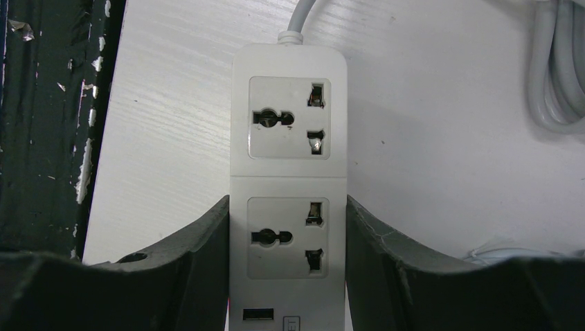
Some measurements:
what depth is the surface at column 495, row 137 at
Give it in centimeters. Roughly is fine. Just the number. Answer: 18
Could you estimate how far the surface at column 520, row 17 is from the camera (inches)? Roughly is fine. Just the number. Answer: 7
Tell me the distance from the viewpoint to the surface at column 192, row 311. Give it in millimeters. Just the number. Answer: 80
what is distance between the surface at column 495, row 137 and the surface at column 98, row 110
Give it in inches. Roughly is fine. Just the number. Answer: 10
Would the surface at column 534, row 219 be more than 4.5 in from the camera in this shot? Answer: Yes.
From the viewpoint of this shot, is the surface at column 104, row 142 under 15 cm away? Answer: No.
